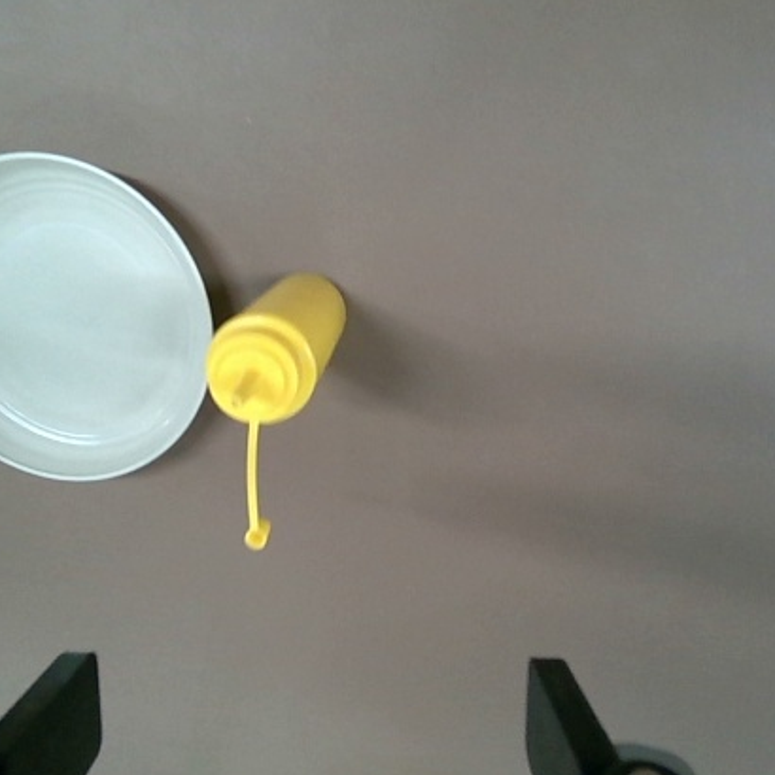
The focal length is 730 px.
**Question:** Which horizontal and vertical shift centers the end effector on the yellow squeeze bottle? Reply in plain English.
**Answer:** 2.8 cm left and 6.5 cm up.

**Question:** Is the gripper going to be short of the yellow squeeze bottle even after moving 6 cm in the direction it points? Return a boolean.
**Answer:** True

